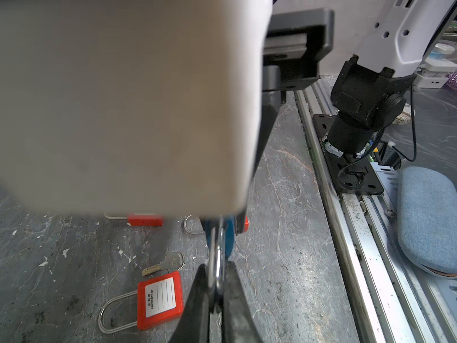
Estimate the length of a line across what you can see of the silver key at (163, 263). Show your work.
True size ≈ 5.1 cm
Endpoints: (143, 269), (184, 258)
Size in pixels = sqrt((184 - 143)^2 + (269 - 258)^2) = 42 px
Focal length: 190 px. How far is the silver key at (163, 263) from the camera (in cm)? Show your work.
Distance from the camera = focal length * true size / size in pixels = 190 * 5.1 / 42 = 23.1 cm
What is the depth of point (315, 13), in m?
0.068
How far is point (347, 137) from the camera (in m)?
0.320
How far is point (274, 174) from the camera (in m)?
0.334
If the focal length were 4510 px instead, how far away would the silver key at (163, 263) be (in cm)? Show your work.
Distance from the camera = focal length * true size / size in pixels = 4510 * 5.1 / 42 = 547.6 cm
